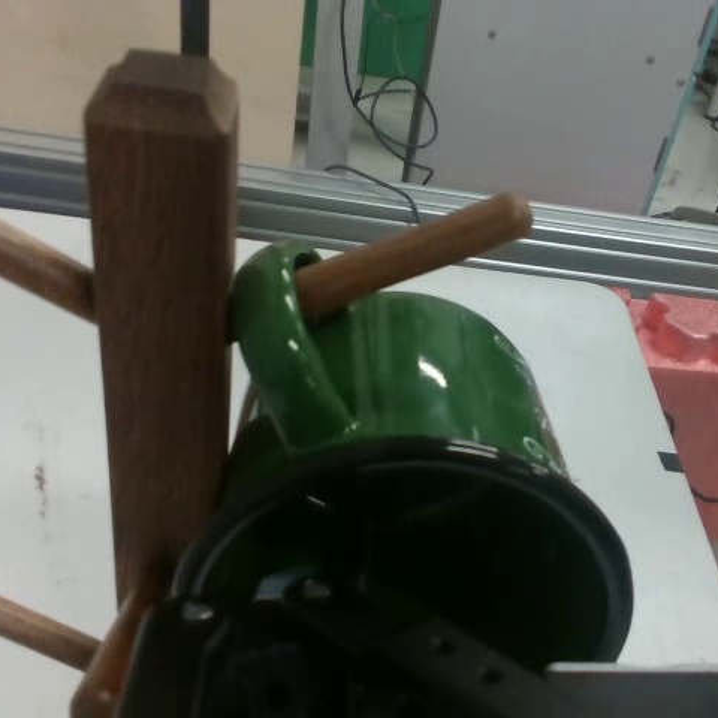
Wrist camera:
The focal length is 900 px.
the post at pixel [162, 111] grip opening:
2 centimetres
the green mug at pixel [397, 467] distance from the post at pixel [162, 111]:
7 centimetres
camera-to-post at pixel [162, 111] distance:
14 centimetres
